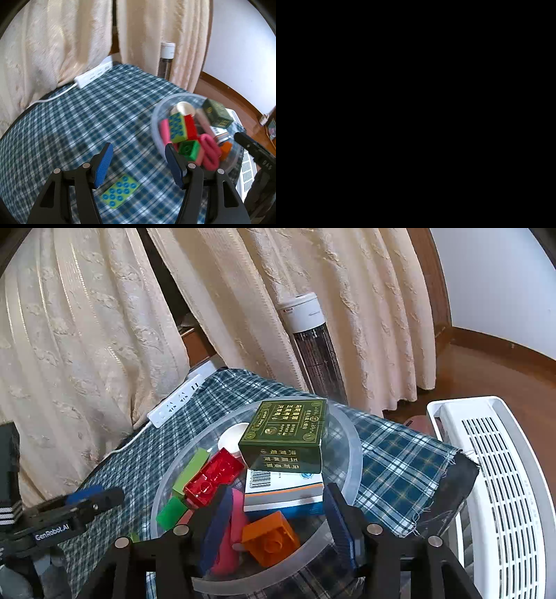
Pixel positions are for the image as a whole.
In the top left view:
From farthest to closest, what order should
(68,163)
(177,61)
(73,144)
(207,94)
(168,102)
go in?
(207,94) → (177,61) → (168,102) → (73,144) → (68,163)

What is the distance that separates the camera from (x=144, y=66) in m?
0.540

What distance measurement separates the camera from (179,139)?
174 millimetres

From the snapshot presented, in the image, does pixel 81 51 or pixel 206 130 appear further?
pixel 81 51

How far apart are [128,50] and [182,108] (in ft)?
1.508

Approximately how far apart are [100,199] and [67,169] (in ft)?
0.302

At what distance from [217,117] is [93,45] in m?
0.412

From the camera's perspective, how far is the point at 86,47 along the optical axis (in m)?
0.285

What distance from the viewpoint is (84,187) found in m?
0.050

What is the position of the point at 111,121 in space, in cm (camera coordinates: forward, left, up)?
(24.4, 6.4, -1.0)

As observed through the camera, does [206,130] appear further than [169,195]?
Yes

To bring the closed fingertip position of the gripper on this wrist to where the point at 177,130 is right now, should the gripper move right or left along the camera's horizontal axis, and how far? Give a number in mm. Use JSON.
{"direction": "right", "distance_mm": 71}

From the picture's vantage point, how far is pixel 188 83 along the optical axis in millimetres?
1302

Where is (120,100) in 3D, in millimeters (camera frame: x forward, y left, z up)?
(294, 50, 46)

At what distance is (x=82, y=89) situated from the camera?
348mm

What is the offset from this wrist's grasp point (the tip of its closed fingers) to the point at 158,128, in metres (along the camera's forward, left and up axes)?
(0.068, -0.038, 0.013)

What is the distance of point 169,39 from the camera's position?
2.109 ft

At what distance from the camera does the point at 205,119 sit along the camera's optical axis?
8.20 inches

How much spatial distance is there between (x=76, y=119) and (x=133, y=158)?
18.0 centimetres

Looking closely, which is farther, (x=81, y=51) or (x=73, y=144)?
(x=81, y=51)

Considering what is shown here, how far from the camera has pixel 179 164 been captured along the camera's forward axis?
3.02 inches

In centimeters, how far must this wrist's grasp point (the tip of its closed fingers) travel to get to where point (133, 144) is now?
7.8

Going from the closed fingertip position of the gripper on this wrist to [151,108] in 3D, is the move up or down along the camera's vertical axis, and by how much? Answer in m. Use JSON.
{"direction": "up", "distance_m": 0.058}

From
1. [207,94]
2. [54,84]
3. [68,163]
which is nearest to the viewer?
[68,163]

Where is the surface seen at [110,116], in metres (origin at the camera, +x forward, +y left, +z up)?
(0.253, 0.068, 0.002)

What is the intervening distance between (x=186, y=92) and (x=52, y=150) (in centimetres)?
42.4

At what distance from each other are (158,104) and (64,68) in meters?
0.416
